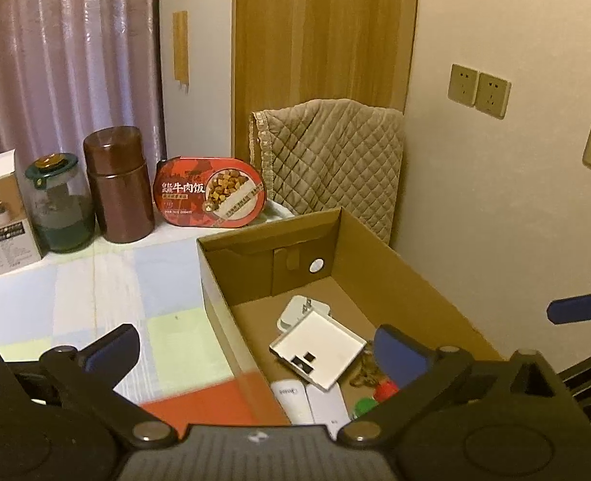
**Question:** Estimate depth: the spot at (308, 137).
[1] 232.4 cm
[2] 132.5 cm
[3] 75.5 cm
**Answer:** [3] 75.5 cm

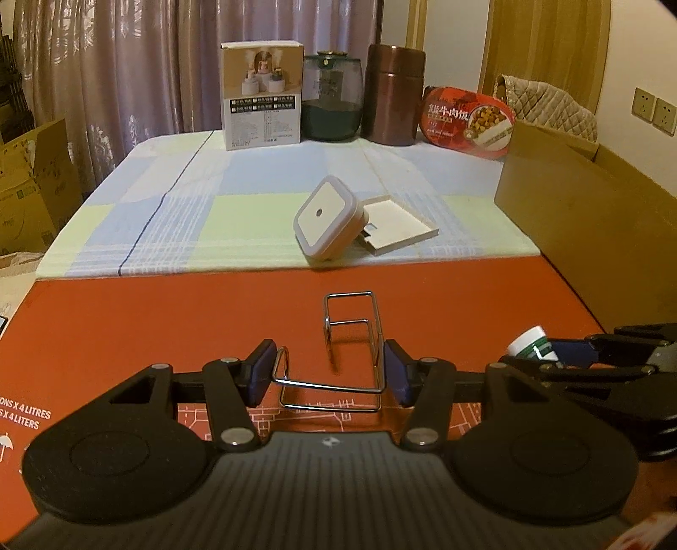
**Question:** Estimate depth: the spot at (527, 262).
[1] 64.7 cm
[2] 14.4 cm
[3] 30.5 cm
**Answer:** [3] 30.5 cm

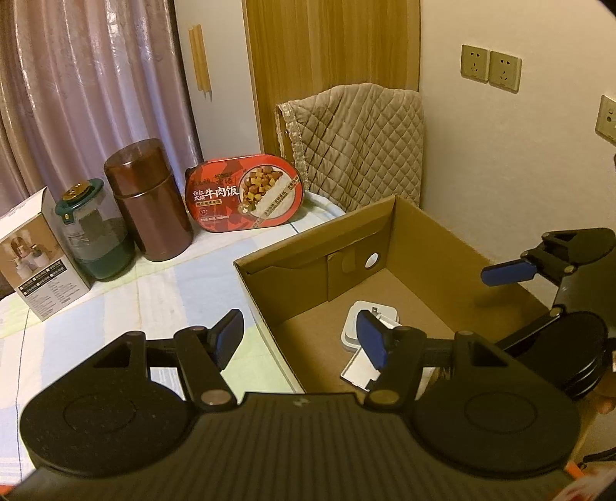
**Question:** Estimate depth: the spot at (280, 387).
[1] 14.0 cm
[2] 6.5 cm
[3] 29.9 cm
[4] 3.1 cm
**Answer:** [3] 29.9 cm

